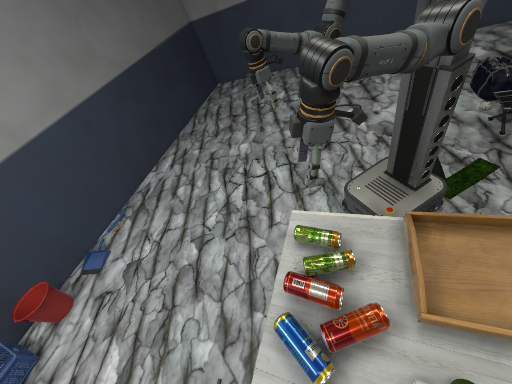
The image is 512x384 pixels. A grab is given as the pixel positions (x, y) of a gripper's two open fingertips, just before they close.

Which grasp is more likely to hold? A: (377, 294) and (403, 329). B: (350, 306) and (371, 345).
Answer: B

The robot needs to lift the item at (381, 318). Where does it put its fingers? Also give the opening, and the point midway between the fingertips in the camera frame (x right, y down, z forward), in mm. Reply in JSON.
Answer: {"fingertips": [[344, 310], [367, 345]], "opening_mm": 77, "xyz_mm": [223, 305, 495]}

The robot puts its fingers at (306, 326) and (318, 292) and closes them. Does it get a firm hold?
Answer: No

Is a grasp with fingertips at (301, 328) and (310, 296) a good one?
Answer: No

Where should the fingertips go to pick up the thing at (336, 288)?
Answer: [[309, 305], [316, 276]]

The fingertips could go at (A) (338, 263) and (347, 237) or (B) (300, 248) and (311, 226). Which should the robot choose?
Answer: B

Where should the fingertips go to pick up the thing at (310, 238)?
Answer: [[313, 251], [320, 227]]

